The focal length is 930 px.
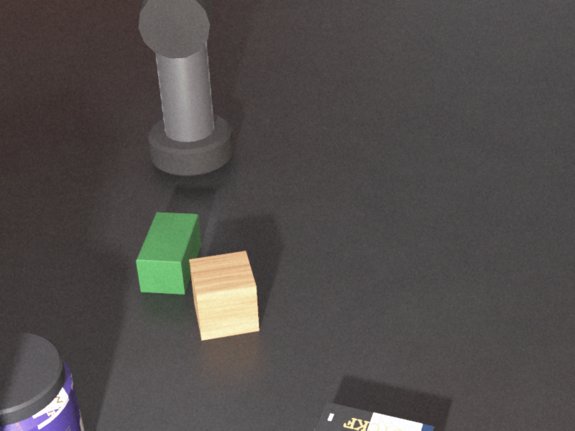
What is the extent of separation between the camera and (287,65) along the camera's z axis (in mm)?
1264

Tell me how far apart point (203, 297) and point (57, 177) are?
0.34 metres

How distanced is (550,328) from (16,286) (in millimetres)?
495

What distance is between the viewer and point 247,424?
736mm

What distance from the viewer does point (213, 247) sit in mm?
930

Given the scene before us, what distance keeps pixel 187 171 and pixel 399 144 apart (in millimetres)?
248

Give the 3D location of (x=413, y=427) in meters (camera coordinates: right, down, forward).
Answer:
(0.093, 0.157, 0.689)

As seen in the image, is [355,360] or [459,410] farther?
[355,360]

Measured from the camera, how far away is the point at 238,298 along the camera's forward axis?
2.626ft

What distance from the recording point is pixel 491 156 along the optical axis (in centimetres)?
105.3

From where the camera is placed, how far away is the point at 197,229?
910 millimetres

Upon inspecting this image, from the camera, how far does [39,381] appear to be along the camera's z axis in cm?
64.4

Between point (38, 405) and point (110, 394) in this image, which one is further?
point (110, 394)

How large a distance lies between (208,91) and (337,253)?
0.800ft

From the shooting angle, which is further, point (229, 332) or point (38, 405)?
point (229, 332)

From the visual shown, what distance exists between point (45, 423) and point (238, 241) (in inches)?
13.34

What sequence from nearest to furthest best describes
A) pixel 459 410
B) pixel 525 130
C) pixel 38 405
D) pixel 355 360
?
pixel 38 405 → pixel 459 410 → pixel 355 360 → pixel 525 130

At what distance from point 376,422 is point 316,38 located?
758 millimetres

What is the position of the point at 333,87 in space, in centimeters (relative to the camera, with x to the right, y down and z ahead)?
(5.9, -16.5, 120.4)

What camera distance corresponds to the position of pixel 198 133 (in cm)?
103.1

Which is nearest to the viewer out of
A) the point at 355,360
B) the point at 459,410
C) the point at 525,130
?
the point at 459,410

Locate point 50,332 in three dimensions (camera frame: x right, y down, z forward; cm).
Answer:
(-21.1, 10.5, 83.2)

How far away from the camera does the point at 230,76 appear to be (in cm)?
124.1
